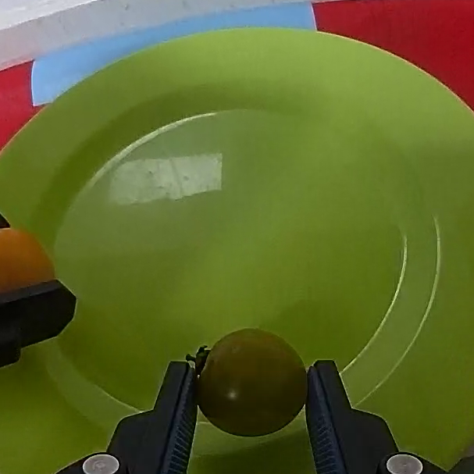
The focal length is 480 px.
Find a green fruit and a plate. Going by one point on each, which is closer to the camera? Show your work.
Green fruit: at (250, 386), depth ≈ 10.8 cm
Plate: at (302, 186), depth ≈ 17.9 cm
Compare the depths: 10.8 < 17.9
Closer: green fruit
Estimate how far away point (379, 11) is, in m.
0.217
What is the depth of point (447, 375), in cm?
12.3
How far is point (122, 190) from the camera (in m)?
0.191
